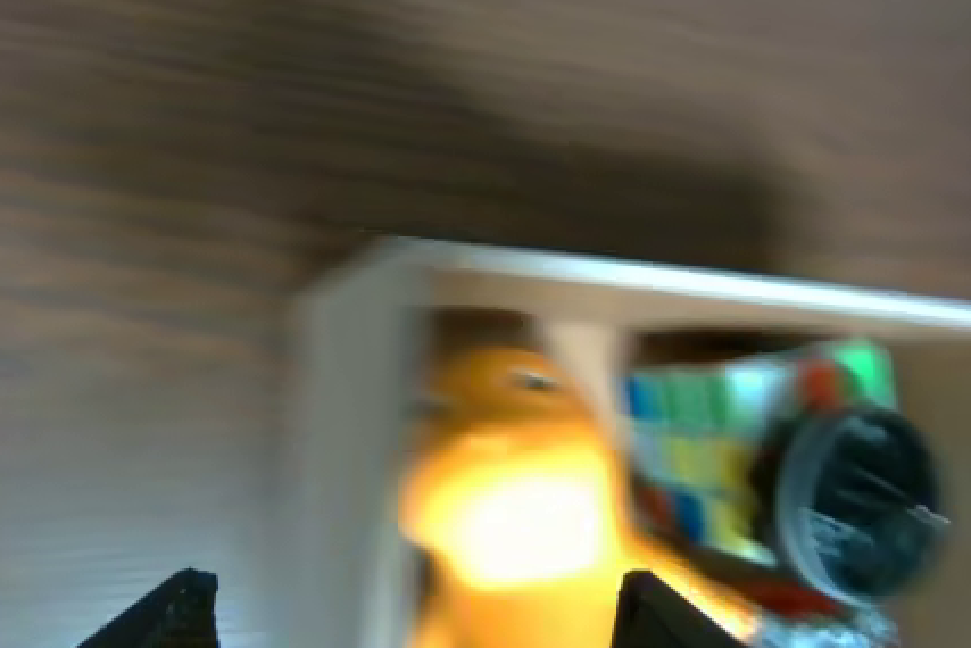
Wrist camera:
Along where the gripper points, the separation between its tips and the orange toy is 7.3cm.
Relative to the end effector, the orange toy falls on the right.
